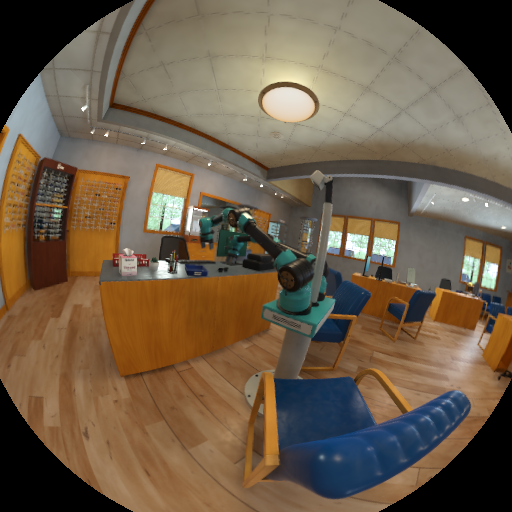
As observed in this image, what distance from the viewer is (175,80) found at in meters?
1.221

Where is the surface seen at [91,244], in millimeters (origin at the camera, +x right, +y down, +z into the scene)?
(-3311, -231, 2299)

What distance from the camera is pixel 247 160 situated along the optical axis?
378.9 cm

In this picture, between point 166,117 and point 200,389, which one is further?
point 166,117

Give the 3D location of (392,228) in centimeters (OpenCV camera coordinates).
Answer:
(474.1, -95.5, 456.0)

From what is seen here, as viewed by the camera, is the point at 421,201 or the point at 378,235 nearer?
the point at 421,201

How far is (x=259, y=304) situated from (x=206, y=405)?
3.974ft

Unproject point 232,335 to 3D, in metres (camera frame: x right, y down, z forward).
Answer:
(-0.242, 0.820, 1.622)

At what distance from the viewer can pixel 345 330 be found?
4.259ft

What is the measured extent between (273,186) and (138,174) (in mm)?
3764

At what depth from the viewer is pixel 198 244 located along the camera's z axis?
11.988 ft

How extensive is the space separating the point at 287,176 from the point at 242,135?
63.55 inches

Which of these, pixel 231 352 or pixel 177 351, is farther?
pixel 231 352

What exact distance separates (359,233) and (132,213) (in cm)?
688.6

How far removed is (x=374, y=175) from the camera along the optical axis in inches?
102.04

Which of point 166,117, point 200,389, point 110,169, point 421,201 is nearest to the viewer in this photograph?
point 200,389

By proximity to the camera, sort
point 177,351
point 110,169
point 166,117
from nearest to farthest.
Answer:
point 177,351, point 166,117, point 110,169

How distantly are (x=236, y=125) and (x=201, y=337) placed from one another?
3286 mm

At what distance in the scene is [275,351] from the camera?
1.633 metres

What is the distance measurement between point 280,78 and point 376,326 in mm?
3990

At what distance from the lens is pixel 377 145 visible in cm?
203.4

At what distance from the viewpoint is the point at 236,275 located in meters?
1.529

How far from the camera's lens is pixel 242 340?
5.822 ft
